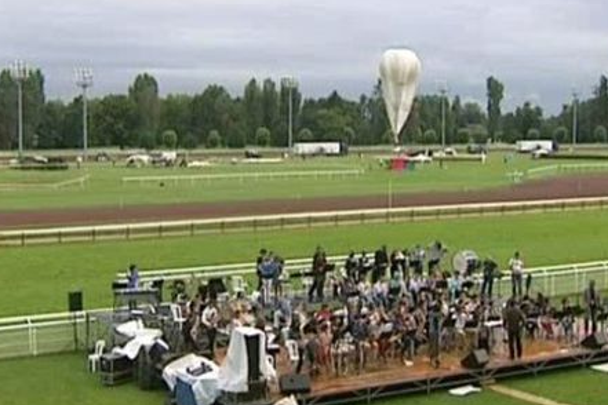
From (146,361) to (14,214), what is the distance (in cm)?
3341

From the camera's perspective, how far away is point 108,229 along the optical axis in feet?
145

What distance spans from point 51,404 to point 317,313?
6184 millimetres

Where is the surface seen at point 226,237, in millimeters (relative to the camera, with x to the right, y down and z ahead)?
(-3199, 1457, 44956)

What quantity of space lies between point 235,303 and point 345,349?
4.11 meters

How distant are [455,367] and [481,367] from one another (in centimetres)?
51

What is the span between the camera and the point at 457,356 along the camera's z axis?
22663 mm

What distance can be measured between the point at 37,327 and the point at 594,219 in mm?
36001

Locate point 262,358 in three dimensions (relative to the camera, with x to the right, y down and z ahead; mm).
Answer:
(-720, 2728, 18888)

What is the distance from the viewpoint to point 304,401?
19.3 metres

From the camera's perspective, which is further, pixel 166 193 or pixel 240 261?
pixel 166 193

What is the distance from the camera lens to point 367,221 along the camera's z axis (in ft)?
165

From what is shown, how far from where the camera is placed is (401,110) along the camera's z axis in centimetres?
6532

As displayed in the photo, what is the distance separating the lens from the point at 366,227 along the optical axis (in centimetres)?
4881

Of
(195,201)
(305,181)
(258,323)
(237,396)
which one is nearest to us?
(237,396)

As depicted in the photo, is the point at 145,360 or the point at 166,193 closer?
the point at 145,360

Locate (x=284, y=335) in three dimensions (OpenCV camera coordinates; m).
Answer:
(-0.39, 2.70, 22.03)

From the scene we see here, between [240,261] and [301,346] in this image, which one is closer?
[301,346]

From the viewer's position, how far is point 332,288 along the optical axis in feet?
89.7

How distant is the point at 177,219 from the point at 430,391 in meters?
31.0

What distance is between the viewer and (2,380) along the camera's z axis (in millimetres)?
21570

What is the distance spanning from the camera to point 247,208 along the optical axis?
56405mm

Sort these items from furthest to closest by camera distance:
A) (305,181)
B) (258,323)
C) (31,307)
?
(305,181), (31,307), (258,323)
